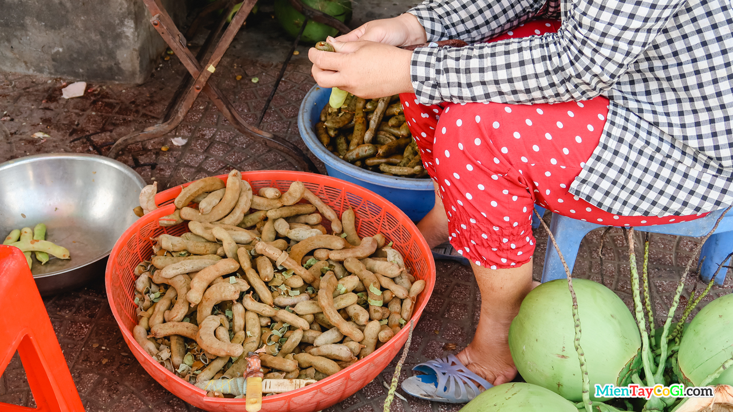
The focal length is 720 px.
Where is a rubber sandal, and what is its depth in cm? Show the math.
Location: (445, 381)
Edge pixels: (402, 382), (492, 385)
Apparent size = sqrt((492 - 402)^2 + (385 - 382)^2) = 90 px
True size: about 13.5 cm
Distance = focal length * true size / apparent size = 720 * 13.5 / 90 = 108.0 cm
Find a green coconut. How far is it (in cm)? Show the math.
Location: (557, 338)
Edge pixels: (508, 331), (641, 346)
Apparent size = sqrt((641 - 508)^2 + (346 - 331)^2) = 134 px
True size: about 16.5 cm
Distance = focal length * true size / apparent size = 720 * 16.5 / 134 = 88.7 cm
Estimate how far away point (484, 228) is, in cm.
93.8
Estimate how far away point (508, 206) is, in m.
0.918
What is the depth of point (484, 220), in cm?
93.0
